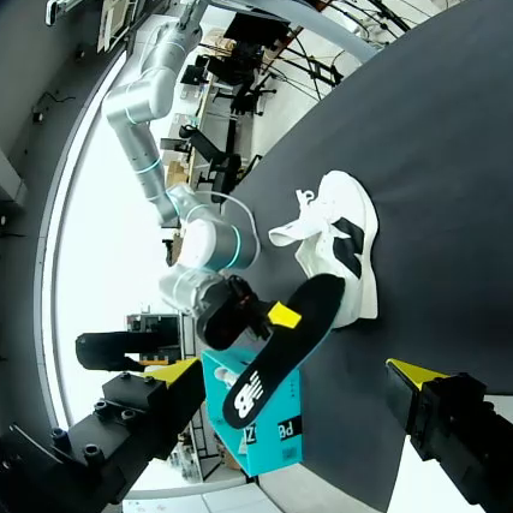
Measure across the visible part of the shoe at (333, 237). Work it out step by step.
True size ≈ 23.5 cm
Opposite edges: (300, 191), (376, 297)
Apparent size = √((376 − 300)² + (297 − 191)²) = 130 px
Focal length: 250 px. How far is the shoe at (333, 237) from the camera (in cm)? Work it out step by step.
Distance from the camera = focal length × true size / apparent size = 250 × 23.5 / 130 = 45.2 cm
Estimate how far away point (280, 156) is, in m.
0.739
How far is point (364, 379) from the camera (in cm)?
41.9
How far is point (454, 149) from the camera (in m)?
0.292
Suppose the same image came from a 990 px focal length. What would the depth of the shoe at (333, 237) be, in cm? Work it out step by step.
Distance from the camera = focal length × true size / apparent size = 990 × 23.5 / 130 = 179.0 cm
